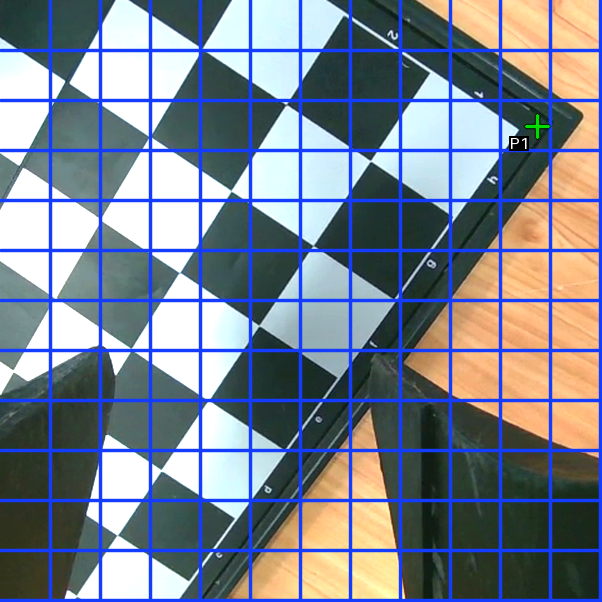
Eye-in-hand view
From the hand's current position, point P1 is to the right.
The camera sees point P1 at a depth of 18.1 centimetres.
